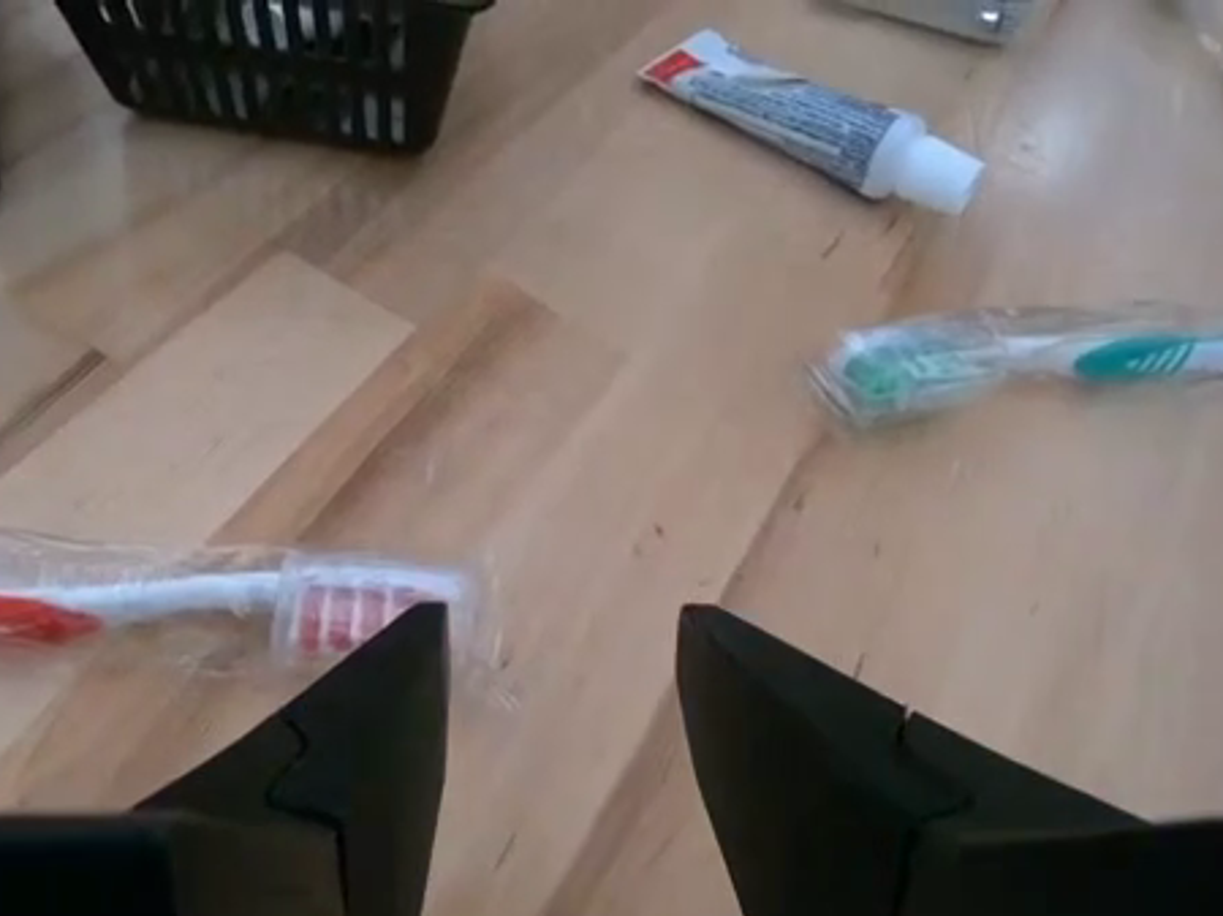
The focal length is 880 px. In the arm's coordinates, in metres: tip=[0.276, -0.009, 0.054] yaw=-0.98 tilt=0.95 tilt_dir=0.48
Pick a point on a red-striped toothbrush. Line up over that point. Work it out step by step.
Red-striped toothbrush: pixel (23, 604)
Spot straight below the gripper: (491, 789)
Error right in the image: about -0.085 m
Error up in the image: about 0.026 m
Image right, in the arm's axes = (cos(yaw), sin(yaw)) = (cos(-0.98), sin(-0.98)) = (0.557, -0.830)
Image up, in the arm's axes = (-sin(yaw), cos(yaw)) = (0.830, 0.557)
Move = error right * image right + error up * image up = -0.085 * (0.557, -0.830) + 0.026 * (0.830, 0.557) = (-0.026, 0.085) m
Target = tip + move = (0.276, -0.009) + (-0.026, 0.085) = (0.250, 0.076) m
Length of the move = sqrt((-0.026)^2 + 0.085^2) = 0.089 m
Lined up before moving (within 0.02 m)? 0.089 >= 0.02, so no
